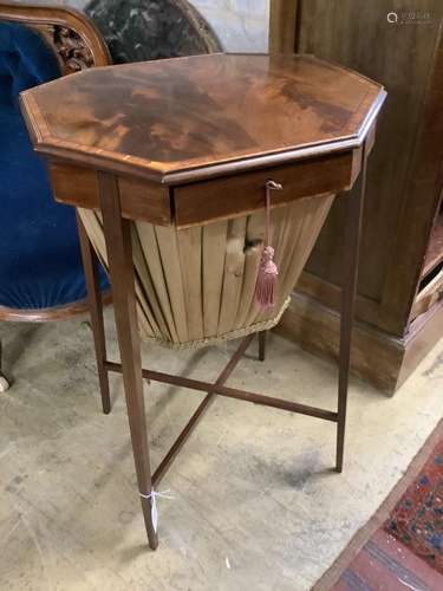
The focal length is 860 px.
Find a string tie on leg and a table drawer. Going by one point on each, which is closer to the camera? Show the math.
String tie on leg: at (154, 504), depth ≈ 151.3 cm
Table drawer: at (254, 188), depth ≈ 115.7 cm
Comparison: 115.7 < 151.3
Closer to the camera: table drawer
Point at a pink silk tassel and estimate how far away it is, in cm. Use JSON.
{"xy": [267, 260], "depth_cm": 122.0}
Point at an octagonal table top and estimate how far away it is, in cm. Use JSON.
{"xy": [202, 114], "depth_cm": 123.7}
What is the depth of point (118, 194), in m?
1.146
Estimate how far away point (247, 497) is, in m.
1.623
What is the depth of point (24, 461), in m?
1.701
